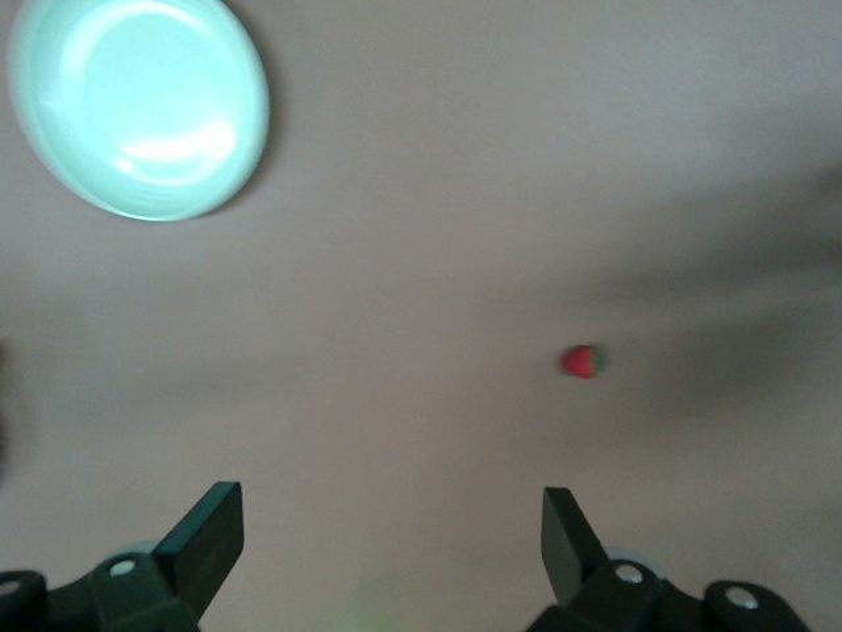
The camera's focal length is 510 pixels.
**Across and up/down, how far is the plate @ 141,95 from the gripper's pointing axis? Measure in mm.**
left 233, up 231

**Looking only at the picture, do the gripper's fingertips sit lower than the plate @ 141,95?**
yes

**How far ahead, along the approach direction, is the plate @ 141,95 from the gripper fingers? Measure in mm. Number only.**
289

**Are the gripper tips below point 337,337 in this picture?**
yes

